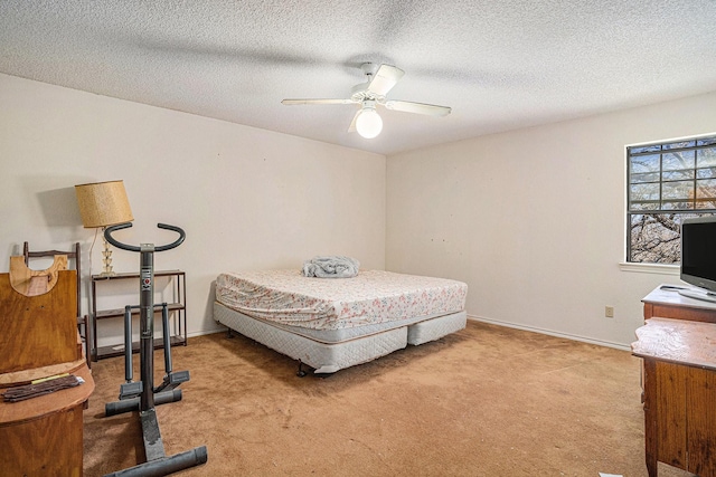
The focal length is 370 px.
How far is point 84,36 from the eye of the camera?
2336 millimetres

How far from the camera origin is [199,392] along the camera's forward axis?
8.42ft

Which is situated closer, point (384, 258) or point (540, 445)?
point (540, 445)

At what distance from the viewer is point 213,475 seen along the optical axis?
1708mm

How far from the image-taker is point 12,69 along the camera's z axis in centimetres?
287

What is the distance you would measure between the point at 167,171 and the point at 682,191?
4.94 meters

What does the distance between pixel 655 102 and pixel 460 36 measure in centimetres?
235

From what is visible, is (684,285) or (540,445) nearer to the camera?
(540,445)

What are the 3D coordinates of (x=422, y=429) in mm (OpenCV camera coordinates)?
(364, 1083, 2104)

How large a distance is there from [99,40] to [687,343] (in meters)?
3.70

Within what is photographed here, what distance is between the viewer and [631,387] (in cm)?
267

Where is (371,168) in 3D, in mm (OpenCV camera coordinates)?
(215, -1083, 5707)

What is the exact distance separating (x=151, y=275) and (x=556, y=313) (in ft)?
12.8

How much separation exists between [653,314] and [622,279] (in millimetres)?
1404

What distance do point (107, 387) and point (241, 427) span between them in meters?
1.23

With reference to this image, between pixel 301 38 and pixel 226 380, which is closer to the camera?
pixel 301 38

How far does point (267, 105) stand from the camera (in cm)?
361

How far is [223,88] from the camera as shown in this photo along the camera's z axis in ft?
10.5

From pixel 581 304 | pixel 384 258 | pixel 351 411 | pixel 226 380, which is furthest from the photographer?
pixel 384 258

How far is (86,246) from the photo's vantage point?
332 centimetres

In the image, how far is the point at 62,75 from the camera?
9.71 feet

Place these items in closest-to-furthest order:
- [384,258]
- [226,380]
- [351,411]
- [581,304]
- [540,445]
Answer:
[540,445] < [351,411] < [226,380] < [581,304] < [384,258]

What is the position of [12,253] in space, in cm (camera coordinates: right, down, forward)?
(-276, 12, 297)
